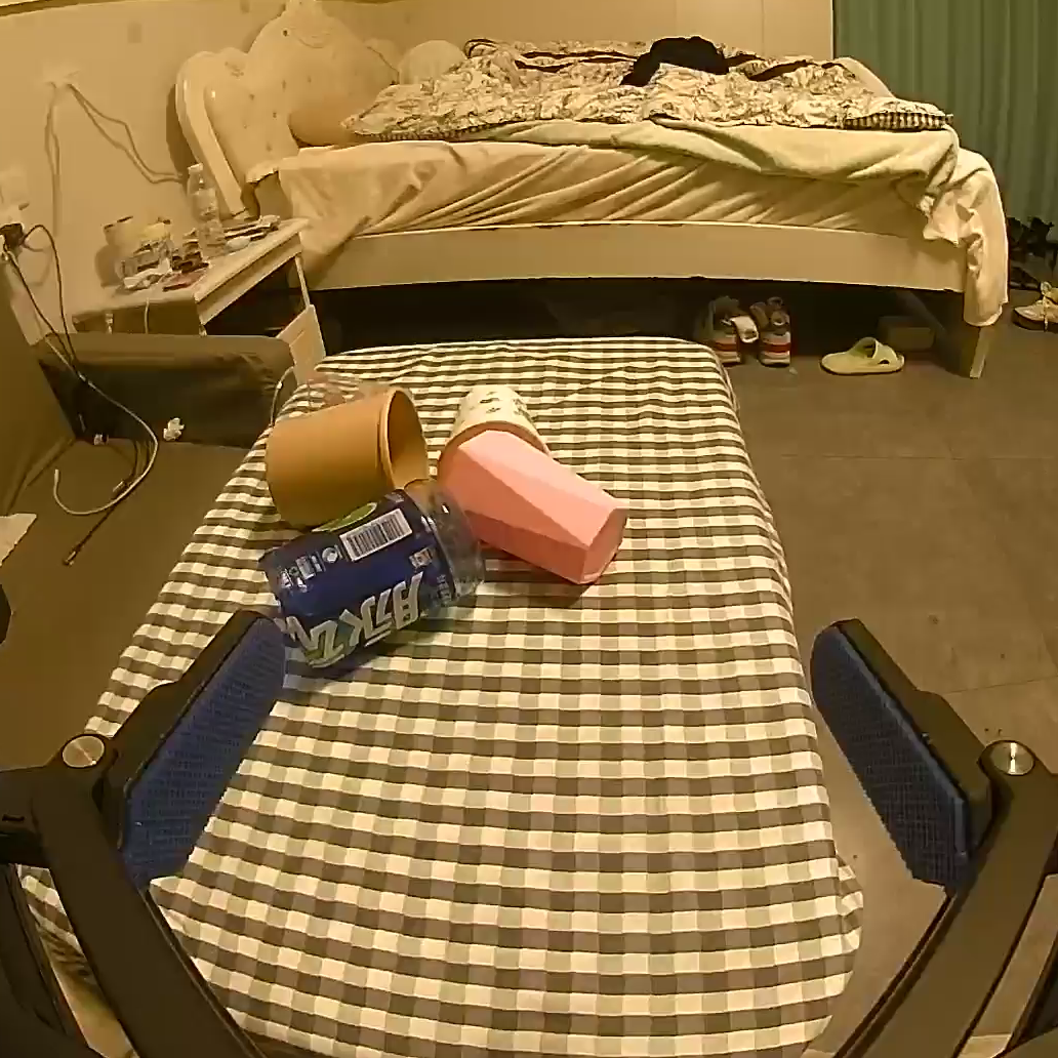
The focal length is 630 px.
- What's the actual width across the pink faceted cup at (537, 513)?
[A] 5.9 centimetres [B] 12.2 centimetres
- [A]
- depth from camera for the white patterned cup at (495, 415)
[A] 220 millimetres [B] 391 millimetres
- [B]
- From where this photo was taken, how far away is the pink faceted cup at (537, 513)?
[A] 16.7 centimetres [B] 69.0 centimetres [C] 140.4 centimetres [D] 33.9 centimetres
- [D]
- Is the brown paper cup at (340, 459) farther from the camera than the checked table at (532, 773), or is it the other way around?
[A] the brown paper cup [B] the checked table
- [A]
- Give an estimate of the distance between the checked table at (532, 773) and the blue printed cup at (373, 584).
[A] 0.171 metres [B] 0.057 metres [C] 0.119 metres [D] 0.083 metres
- [C]
